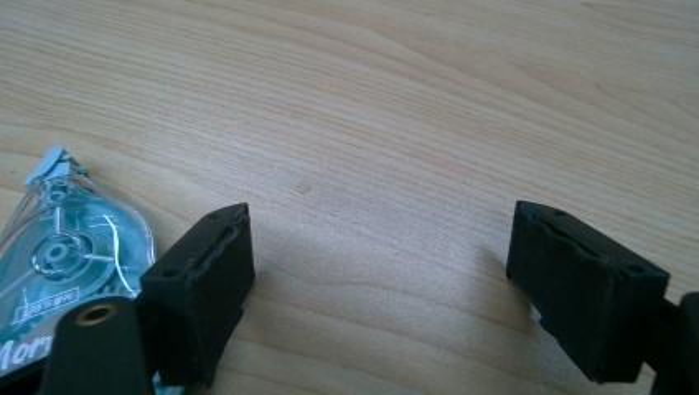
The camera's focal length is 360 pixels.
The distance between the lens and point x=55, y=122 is 134 millimeters.
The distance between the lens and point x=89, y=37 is 158 millimeters.
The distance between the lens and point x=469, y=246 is 110 millimeters.
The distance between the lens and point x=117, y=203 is 109 millimeters.
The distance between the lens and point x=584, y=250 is 66 millimeters.
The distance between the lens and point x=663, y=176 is 122 millimeters.
